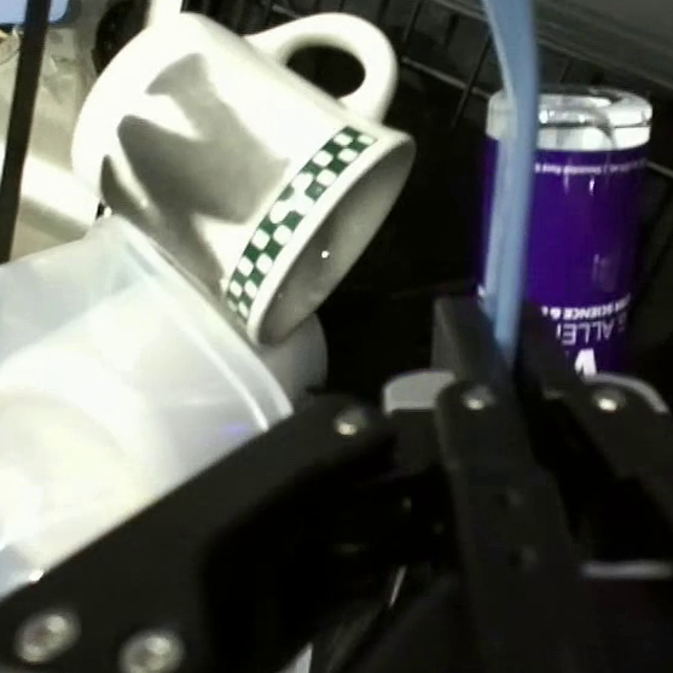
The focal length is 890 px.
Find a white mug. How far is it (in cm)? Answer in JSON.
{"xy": [250, 168], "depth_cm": 25.4}
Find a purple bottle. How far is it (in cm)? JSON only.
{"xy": [593, 120], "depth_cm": 24.9}
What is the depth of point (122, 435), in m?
0.247
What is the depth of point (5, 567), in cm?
22.6
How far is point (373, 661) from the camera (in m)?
0.083
